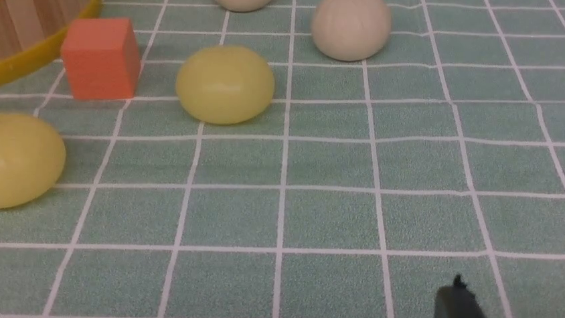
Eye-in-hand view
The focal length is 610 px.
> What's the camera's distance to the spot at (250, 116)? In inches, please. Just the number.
13
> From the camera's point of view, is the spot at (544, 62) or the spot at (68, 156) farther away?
spot at (544, 62)
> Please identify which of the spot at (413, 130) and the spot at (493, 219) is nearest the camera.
spot at (493, 219)
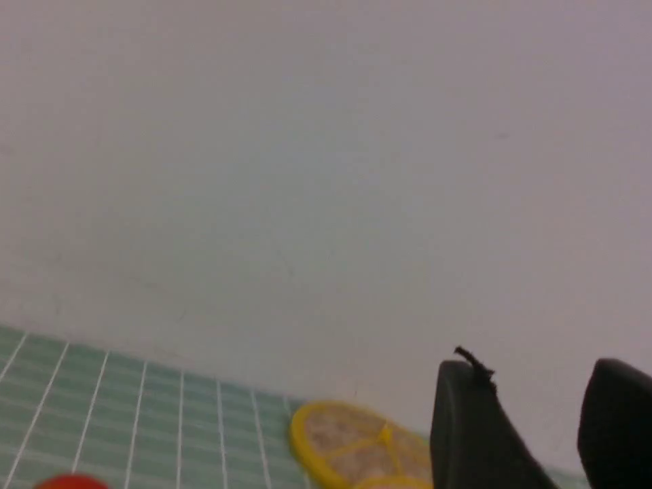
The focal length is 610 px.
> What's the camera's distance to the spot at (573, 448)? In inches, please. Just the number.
28
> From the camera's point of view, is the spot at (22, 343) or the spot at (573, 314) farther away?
spot at (573, 314)
